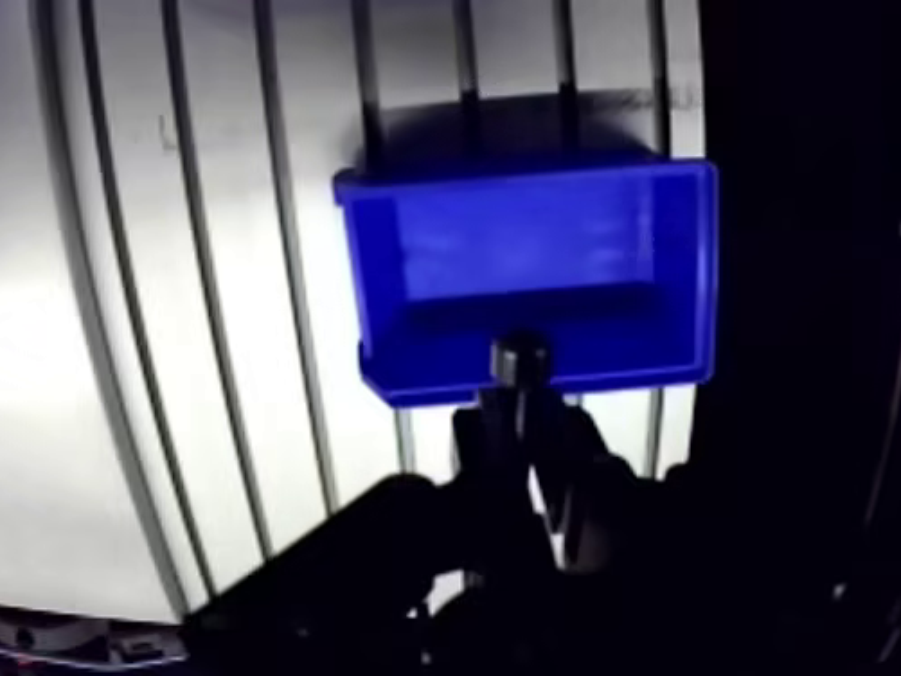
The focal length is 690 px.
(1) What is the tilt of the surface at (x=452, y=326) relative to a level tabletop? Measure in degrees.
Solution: around 76°
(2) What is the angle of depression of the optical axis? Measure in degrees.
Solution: around 68°
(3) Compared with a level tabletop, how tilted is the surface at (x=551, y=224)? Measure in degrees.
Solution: around 2°
